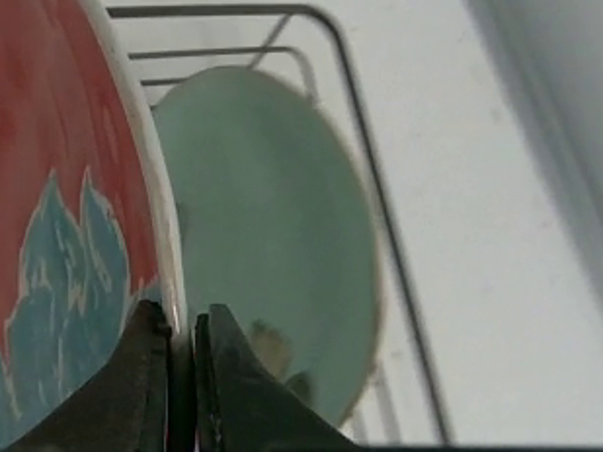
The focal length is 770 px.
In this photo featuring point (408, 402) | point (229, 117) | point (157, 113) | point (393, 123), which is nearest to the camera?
point (229, 117)

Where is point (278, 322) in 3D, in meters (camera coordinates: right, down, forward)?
(-0.012, 0.045, 0.366)

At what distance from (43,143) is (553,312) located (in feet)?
1.579

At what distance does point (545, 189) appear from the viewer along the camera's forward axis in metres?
0.619

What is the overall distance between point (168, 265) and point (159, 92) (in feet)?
1.242

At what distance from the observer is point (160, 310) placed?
133 mm

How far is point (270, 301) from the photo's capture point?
0.368m

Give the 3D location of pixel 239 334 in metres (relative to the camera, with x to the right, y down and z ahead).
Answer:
(-0.010, 0.017, 0.122)

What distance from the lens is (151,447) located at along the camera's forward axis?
0.081 meters

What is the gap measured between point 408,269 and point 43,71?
392mm

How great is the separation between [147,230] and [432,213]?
1.463 ft

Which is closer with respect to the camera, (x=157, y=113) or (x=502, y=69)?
(x=157, y=113)

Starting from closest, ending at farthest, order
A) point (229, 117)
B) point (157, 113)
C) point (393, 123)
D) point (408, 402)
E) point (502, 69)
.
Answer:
point (229, 117) < point (157, 113) < point (408, 402) < point (393, 123) < point (502, 69)

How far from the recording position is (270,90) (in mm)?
339

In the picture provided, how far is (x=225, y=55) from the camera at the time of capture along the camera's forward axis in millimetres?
523

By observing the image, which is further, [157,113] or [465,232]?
[465,232]

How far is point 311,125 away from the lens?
1.064ft

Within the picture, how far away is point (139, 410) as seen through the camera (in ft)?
0.297

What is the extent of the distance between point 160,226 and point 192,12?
0.413m

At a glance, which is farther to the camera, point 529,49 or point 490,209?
point 529,49

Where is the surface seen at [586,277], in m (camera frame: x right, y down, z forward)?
(0.212, 0.038, 0.616)

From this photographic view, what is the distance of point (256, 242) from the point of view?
36.6cm

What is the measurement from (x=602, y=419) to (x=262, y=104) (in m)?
0.388
